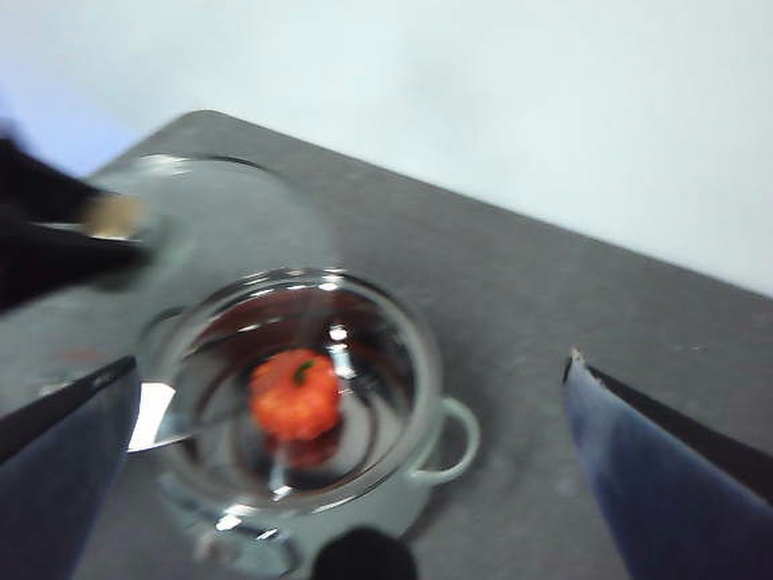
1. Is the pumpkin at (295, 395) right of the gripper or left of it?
left
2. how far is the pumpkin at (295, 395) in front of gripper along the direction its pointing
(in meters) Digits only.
0.31
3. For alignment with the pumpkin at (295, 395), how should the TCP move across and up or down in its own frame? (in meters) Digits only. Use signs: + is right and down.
[-0.05, 0.22]
